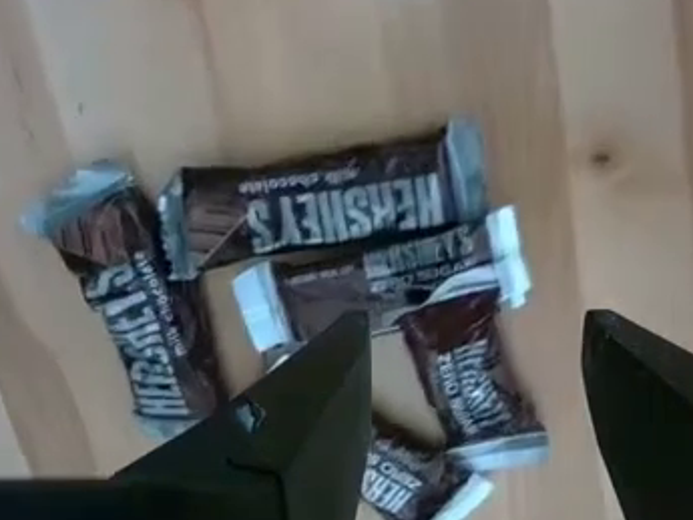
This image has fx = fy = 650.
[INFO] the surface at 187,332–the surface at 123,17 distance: 3 in
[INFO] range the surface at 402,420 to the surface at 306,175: 3 in
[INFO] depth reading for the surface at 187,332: 7 in
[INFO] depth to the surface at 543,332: 7 in
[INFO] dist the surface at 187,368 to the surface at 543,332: 4 in
